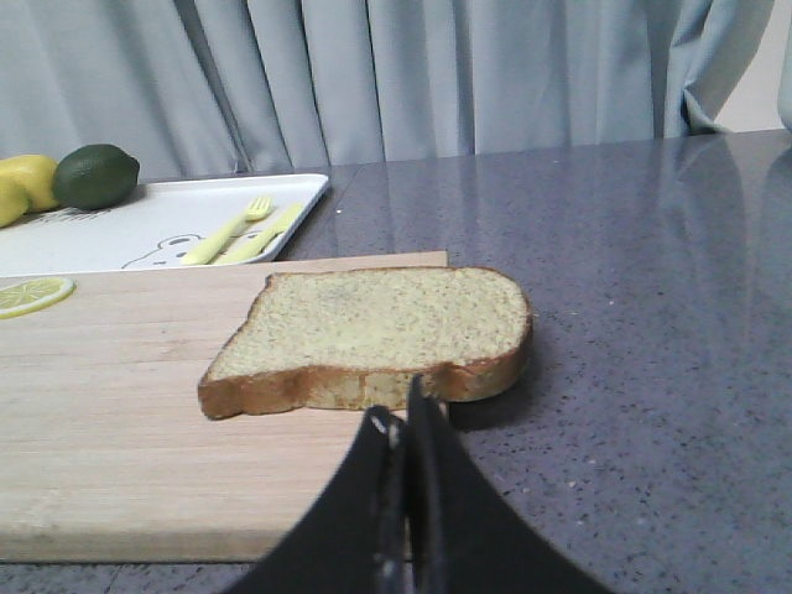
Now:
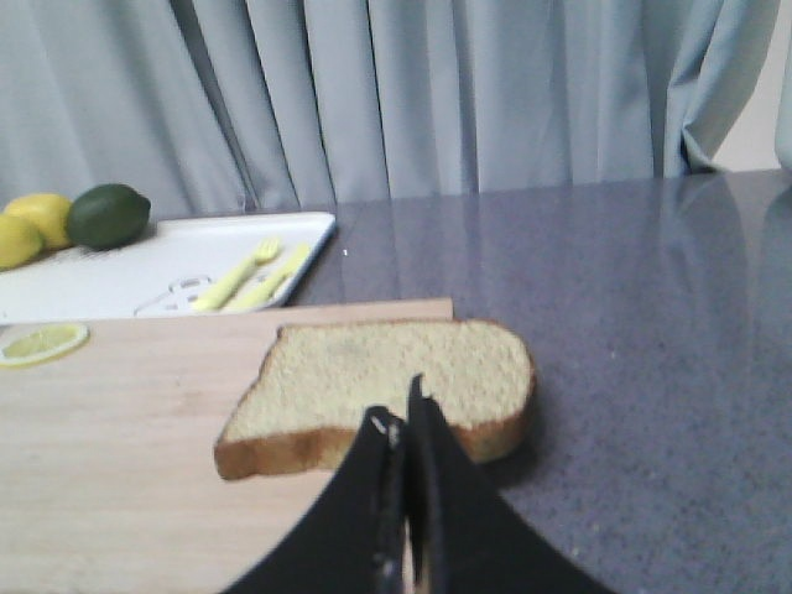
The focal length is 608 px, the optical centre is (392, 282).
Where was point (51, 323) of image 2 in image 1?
[35, 277]
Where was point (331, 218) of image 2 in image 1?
[324, 179]
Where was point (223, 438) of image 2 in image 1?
[207, 378]
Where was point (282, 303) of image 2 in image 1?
[273, 258]
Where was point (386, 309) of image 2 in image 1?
[379, 261]
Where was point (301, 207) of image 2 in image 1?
[294, 169]
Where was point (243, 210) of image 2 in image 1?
[234, 173]
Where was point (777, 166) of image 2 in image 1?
[780, 127]
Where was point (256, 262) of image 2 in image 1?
[247, 221]
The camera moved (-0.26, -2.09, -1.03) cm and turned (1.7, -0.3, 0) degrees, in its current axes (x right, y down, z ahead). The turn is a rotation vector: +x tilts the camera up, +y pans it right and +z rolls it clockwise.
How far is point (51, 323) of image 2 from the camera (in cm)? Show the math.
Same point in image 1: (35, 277)
Lens distortion: small
Without the rotation = (35, 277) rotated by (-1.7, 0.3, 0) degrees = (39, 295)
Disparity in y = 295 - 323 = -28 px
Pixels from centre = 295 - 282 = 13 px
Depth = (focal length * move down - pixels from centre * move ahead) / disparity = (608 * (-2.09) - 13 * (-1.03)) / (-28) = (-1270.72 - (-13.39)) / (-28) = -1257.33 / (-28) = 44.9 cm
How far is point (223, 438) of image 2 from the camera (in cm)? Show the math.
Same point in image 1: (207, 378)
Lens distortion: small
Without the rotation = (207, 378) rotated by (-1.7, 0.3, 0) degrees = (210, 396)
Disparity in y = 396 - 438 = -42 px
Pixels from centre = 396 - 282 = 114 px
Depth = (focal length * move down - pixels from centre * move ahead) / disparity = (608 * (-2.09) - 114 * (-1.03)) / (-42) = (-1270.72 - (-117.42)) / (-42) = -1153.3 / (-42) = 27.5 cm
